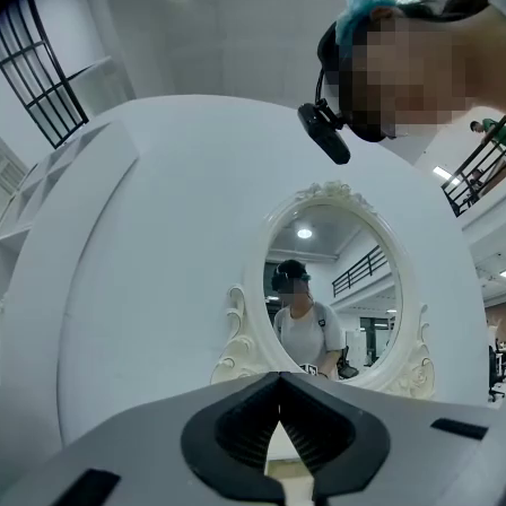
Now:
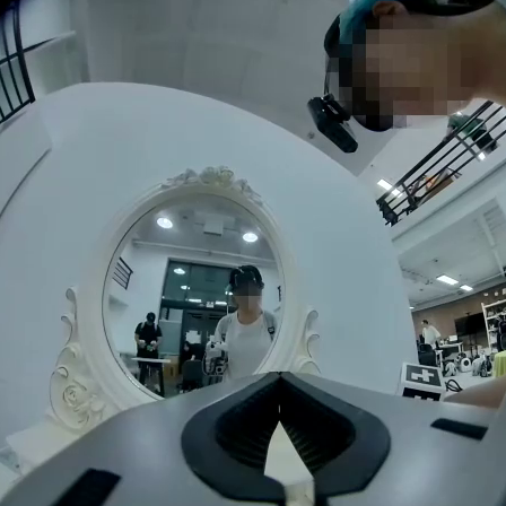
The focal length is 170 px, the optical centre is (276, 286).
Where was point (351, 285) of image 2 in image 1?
[440, 282]
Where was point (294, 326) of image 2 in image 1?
[410, 314]
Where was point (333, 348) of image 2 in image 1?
[431, 332]
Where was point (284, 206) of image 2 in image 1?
[387, 214]
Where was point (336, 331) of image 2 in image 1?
[432, 319]
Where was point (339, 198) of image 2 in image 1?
[421, 202]
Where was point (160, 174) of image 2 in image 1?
[287, 186]
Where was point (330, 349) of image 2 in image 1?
[429, 333]
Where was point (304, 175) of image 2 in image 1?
[392, 182]
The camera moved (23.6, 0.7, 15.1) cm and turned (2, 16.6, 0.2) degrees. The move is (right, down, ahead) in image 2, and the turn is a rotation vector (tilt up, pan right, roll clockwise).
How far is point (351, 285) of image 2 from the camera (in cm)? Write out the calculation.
Match in image 1: (440, 282)
Lens distortion: too large to triangulate
Depth by eye ≈ 57.3 cm
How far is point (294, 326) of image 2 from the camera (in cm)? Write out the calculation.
Match in image 1: (410, 314)
Lens distortion: too large to triangulate
Depth by eye ≈ 40.3 cm
